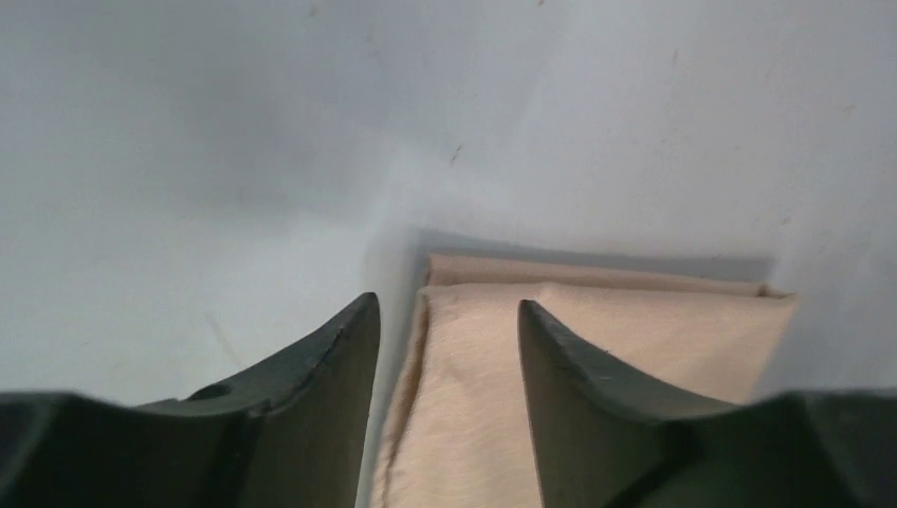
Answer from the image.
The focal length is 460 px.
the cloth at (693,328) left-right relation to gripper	right
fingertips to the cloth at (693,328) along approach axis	0.057 metres
